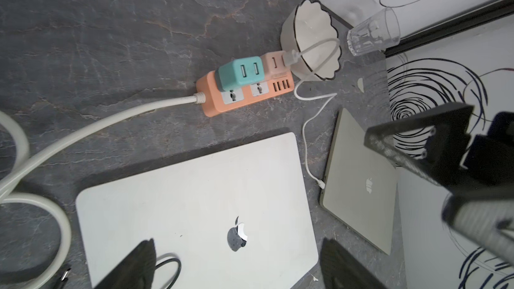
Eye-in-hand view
**What is the length of the teal block at its widest or tallest, whichever is longer in m? Round it. Return JSON.**
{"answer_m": 0.05}

